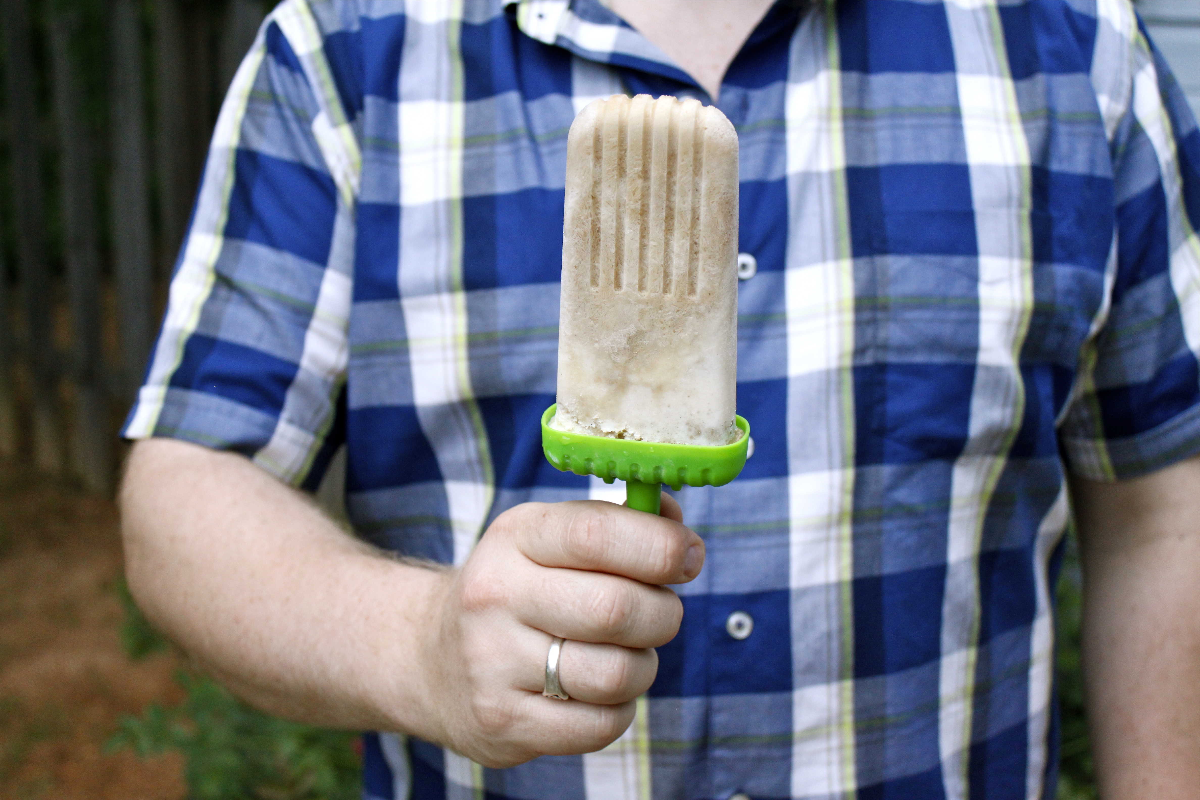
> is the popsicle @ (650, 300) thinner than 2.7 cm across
No.
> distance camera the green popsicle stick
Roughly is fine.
About 47 cm.
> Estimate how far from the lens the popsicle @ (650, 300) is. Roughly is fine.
About 47 cm.
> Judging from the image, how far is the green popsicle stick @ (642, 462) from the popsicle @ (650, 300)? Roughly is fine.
About 5 cm.
